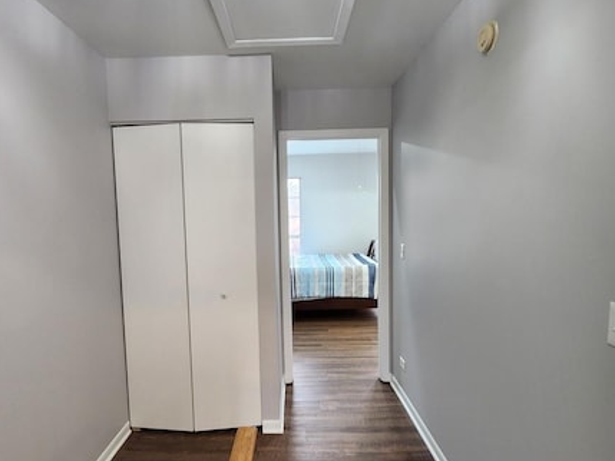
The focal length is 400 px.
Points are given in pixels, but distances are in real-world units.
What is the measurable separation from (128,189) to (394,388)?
2.50m

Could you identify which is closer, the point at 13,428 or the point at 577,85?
the point at 577,85

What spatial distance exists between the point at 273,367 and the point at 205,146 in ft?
4.83

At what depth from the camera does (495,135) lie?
5.42 feet

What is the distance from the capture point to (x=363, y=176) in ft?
23.9

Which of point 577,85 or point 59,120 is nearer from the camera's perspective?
point 577,85

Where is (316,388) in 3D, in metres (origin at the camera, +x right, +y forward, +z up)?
(0.06, 3.23, -1.30)

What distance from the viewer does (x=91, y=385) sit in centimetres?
211

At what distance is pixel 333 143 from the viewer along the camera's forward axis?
253 inches

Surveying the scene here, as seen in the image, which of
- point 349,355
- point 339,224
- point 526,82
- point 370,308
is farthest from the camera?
point 339,224

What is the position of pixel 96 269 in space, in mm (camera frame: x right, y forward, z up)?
(-1216, 2207, -228)

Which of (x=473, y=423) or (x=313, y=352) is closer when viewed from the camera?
(x=473, y=423)

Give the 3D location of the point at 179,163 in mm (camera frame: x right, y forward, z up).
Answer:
(-809, 2473, 416)

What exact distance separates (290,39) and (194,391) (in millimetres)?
2247

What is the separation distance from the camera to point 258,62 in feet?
8.09

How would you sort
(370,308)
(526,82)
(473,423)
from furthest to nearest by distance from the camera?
1. (370,308)
2. (473,423)
3. (526,82)

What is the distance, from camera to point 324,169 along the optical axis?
7.24m

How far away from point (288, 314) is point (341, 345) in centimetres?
121

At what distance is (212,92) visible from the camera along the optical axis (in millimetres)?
2455

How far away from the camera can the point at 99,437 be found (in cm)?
218

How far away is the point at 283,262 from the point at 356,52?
63.8 inches

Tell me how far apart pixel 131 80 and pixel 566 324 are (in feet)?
8.31

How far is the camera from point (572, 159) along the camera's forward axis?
1222 millimetres
